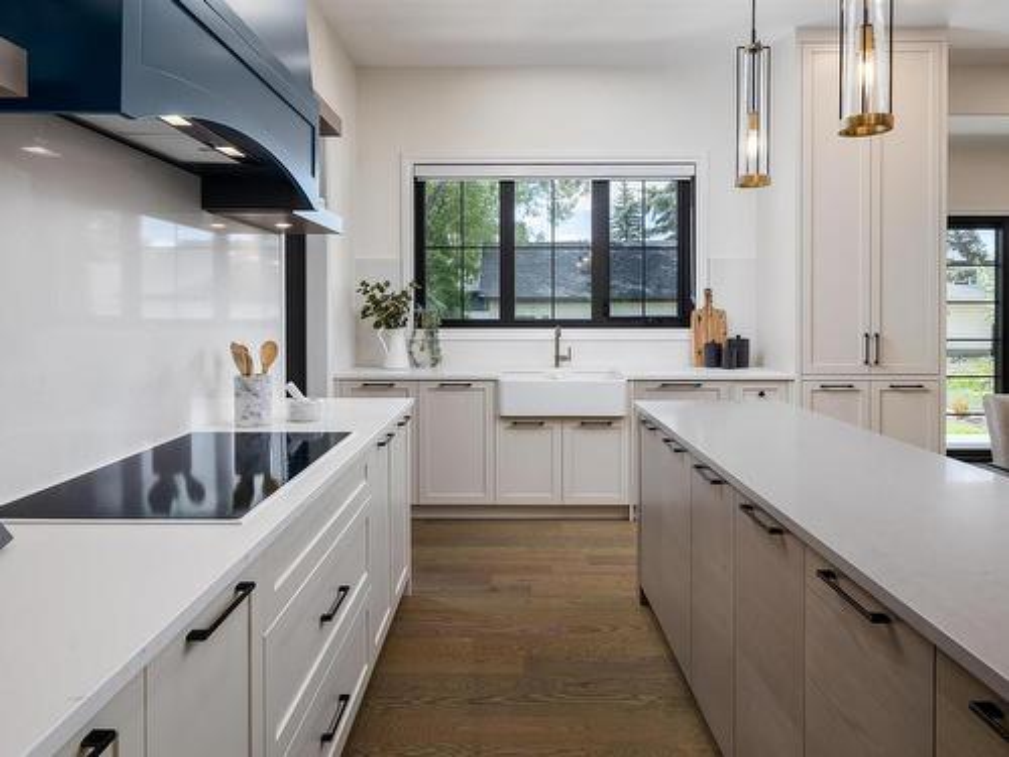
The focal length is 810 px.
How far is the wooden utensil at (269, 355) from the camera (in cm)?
286.9
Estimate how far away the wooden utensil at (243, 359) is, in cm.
267.0
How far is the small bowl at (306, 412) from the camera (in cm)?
269.9
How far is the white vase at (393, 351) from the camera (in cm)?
480.1
